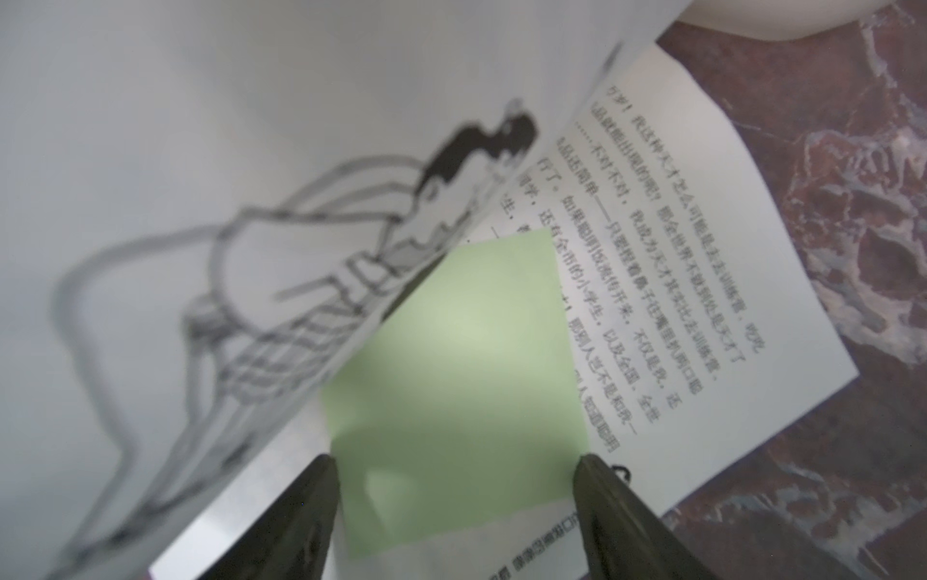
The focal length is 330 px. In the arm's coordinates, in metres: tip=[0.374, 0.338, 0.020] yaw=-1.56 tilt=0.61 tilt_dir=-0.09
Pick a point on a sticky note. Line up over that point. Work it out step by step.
Sticky note: at (462, 382)
Going straight down, the gripper lands at: (456, 464)
Offset right in the picture ≈ 0.002 m
Offset up in the picture ≈ 0.023 m
Picture right, in the arm's axes = (cos(yaw), sin(yaw)) = (cos(-1.56), sin(-1.56)) = (0.011, -1.000)
Picture up, in the arm's axes = (-sin(yaw), cos(yaw)) = (1.000, 0.011)
Move = offset right × picture right + offset up × picture up = 0.002 × (0.011, -1.000) + 0.023 × (1.000, 0.011) = (0.023, -0.002) m
Target = tip + move = (0.374, 0.338) + (0.023, -0.002) = (0.397, 0.336) m
Length of the move = √(0.023² + (-0.002)²) = 0.023 m
Lined up before moving (within 0.02 m)? 0.023 ≥ 0.02, so no
